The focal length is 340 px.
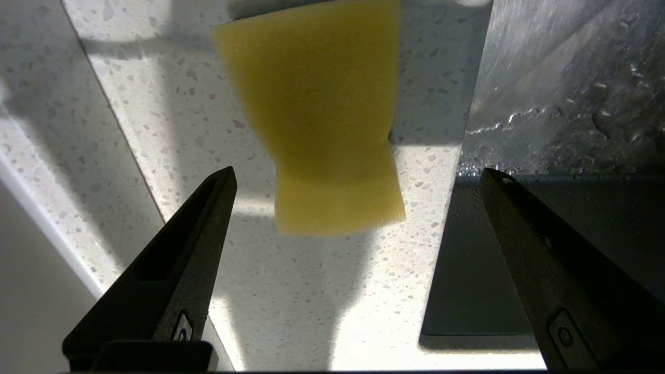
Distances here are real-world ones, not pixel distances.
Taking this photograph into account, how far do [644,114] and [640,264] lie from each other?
0.169 meters

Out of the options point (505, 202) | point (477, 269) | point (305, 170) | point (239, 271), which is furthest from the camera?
point (477, 269)

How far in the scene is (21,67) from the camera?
0.105m

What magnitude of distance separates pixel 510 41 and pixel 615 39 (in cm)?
10.1

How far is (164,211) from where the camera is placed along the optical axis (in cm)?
18.1

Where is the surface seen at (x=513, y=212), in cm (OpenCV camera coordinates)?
(5.3, 0.6, 9.9)

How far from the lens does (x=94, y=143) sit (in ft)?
0.440

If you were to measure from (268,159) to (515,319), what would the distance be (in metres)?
0.260

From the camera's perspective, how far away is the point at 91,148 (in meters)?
0.132

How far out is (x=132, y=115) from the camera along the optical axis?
0.146 metres

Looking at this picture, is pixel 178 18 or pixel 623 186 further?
pixel 623 186

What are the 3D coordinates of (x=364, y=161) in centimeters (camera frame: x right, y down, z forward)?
(1.3, -1.2, 14.0)

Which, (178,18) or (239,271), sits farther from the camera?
(239,271)

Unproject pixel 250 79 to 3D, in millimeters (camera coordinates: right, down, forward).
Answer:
(-30, -40, 121)

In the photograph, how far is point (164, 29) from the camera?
0.124 metres

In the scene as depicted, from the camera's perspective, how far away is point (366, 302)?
23.0cm

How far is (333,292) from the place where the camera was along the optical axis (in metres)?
0.223

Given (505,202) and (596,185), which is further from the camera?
(596,185)

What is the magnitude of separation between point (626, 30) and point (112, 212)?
45.1 cm

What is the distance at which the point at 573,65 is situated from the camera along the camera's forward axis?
1.128 ft

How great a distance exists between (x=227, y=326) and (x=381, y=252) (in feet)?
0.450

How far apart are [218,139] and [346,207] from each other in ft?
0.217

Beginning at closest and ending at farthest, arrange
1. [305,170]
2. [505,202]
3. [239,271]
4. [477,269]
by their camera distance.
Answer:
[505,202]
[305,170]
[239,271]
[477,269]
